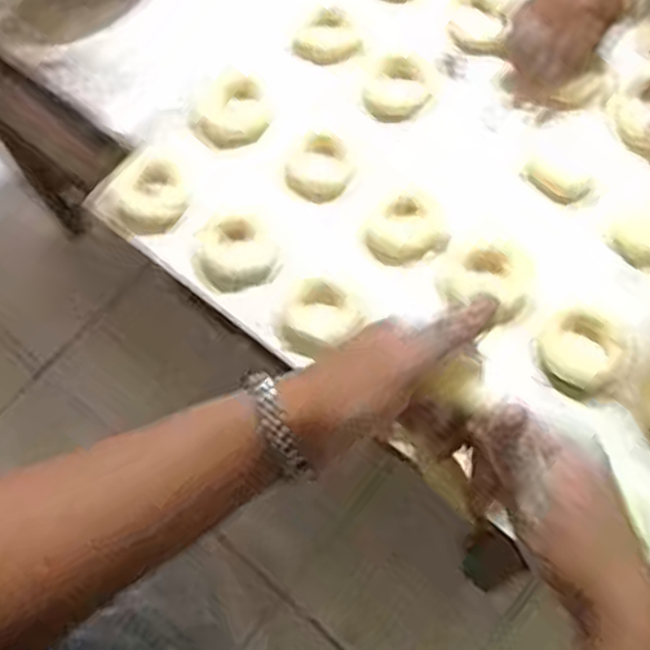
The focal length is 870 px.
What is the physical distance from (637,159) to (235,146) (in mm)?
383

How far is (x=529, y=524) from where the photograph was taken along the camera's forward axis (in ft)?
1.381

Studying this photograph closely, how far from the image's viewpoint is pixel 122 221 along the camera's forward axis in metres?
0.833

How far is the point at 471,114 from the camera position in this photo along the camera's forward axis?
2.723 ft

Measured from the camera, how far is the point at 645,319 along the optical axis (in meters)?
0.742

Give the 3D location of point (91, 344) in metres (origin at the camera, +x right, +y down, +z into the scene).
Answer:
(-0.478, 0.034, 1.788)

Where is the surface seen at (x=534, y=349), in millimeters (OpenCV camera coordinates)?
(178, 19, 740)

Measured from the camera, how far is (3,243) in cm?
178.4

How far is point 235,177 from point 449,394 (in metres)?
0.445

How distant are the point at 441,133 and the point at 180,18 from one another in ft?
1.073

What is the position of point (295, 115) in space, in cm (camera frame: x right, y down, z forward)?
(-2.9, -20.8, 84.3)

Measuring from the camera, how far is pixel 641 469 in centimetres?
69.7

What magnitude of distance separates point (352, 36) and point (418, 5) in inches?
3.31

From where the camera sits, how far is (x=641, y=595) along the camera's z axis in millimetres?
434

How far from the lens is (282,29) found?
0.890 metres

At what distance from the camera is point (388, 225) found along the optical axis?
2.605ft

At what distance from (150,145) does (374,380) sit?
19.44 inches
